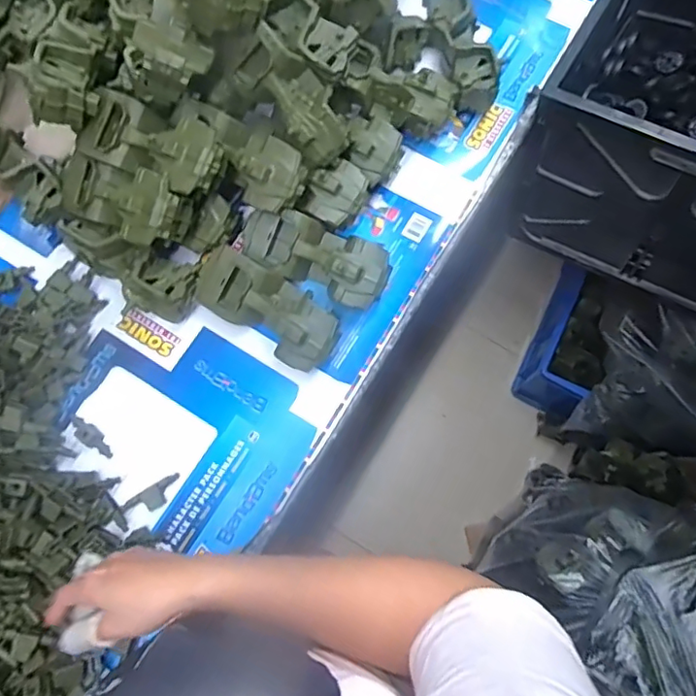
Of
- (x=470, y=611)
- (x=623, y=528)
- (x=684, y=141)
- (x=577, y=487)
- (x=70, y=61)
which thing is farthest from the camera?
(x=577, y=487)

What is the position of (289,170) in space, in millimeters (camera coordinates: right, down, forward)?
(-66, -200, 634)

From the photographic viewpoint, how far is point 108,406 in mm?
666

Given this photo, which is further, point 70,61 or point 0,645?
point 70,61

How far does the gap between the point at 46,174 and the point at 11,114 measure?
6.92 inches

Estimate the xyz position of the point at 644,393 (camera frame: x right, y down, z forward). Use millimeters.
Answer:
(531, 82, 1018)

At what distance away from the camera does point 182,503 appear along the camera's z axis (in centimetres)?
63.4

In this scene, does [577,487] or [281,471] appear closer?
[281,471]

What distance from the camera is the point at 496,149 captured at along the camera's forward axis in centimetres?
77.2

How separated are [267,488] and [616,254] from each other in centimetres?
67.9

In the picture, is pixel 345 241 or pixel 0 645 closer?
pixel 0 645

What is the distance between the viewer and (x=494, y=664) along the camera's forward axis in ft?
0.95

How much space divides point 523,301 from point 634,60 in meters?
0.58

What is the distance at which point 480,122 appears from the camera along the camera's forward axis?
78.8cm

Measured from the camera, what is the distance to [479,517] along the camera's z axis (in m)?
1.38

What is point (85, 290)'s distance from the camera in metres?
0.70

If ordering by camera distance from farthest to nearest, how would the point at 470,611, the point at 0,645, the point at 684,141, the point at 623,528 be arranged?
the point at 623,528 > the point at 684,141 > the point at 0,645 > the point at 470,611

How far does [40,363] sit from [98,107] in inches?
11.47

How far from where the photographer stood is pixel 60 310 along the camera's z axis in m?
0.67

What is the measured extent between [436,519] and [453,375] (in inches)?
14.33

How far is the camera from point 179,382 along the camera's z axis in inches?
26.69

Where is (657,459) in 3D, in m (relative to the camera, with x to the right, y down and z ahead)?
(0.596, 0.215, 1.093)

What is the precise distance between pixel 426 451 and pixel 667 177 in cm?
88.8
